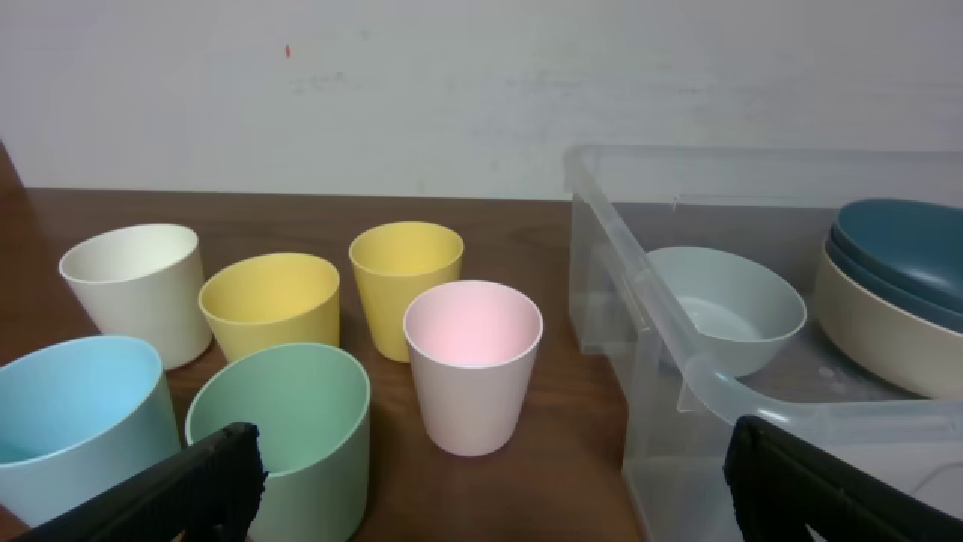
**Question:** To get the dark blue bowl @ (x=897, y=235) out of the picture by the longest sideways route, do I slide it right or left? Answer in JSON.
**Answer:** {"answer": "left"}

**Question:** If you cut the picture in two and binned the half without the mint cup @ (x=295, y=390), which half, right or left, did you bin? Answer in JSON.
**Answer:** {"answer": "right"}

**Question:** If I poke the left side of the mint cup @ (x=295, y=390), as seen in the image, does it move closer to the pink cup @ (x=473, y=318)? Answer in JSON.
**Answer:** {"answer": "yes"}

